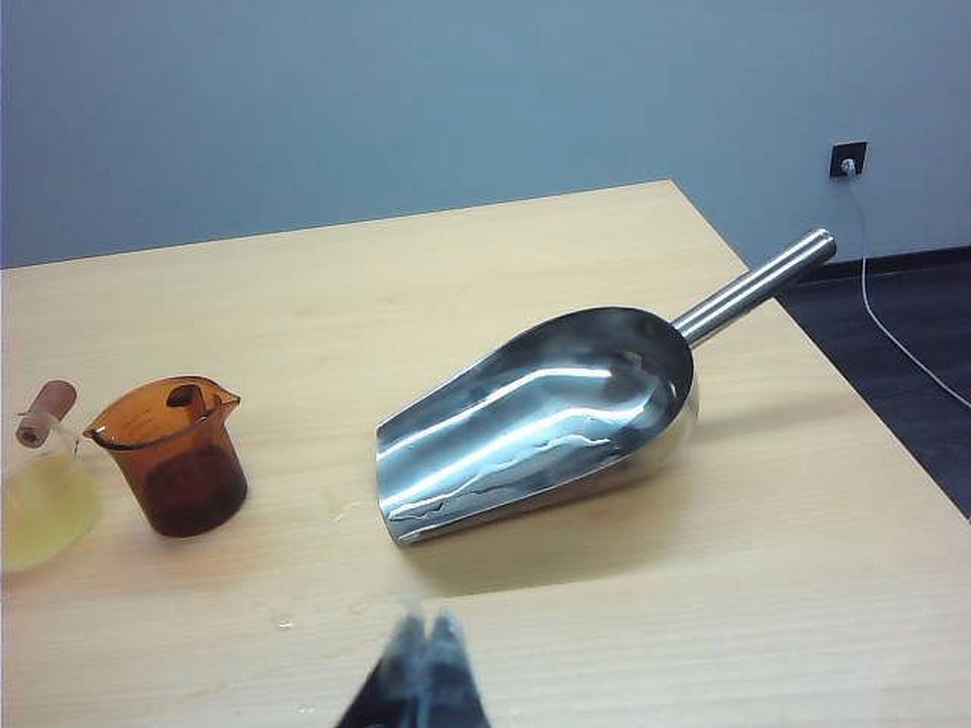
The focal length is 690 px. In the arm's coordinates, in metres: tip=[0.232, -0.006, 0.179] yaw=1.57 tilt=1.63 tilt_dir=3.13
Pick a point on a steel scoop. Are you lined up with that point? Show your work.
Steel scoop: pixel (562, 407)
Spot straight below the gripper: below the image
Error right in the image ≈ 0.026 m
Error up in the image ≈ 0.240 m
Image right, in the arm's axes = (cos(yaw), sin(yaw)) = (cos(1.57), sin(1.57)) = (0.001, 1.000)
Image up, in the arm's axes = (-sin(yaw), cos(yaw)) = (-1.000, 0.001)
Move = error right × image right + error up × image up = 0.026 × (0.001, 1.000) + 0.240 × (-1.000, 0.001) = (-0.240, 0.026) m
Goal = tip + move = (0.232, -0.006) + (-0.240, 0.026) = (-0.008, 0.020) m
Length of the move = √((-0.240)² + 0.026²) = 0.241 m
Lined up (within 0.02 m)? 0.241 ≥ 0.02, so no
